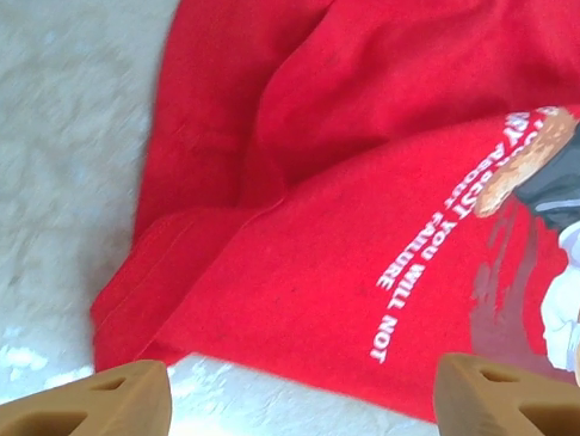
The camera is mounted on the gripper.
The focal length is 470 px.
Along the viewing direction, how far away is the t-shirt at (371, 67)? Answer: Roughly 19.1 cm.
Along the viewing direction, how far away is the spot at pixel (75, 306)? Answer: Roughly 15.5 cm.
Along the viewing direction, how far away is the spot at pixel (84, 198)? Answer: Roughly 15.2 cm.
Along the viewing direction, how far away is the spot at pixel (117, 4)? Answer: Roughly 15.1 cm.
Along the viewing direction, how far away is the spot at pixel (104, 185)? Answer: Roughly 15.5 cm.
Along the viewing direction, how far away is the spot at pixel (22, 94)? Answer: Roughly 14.1 cm.
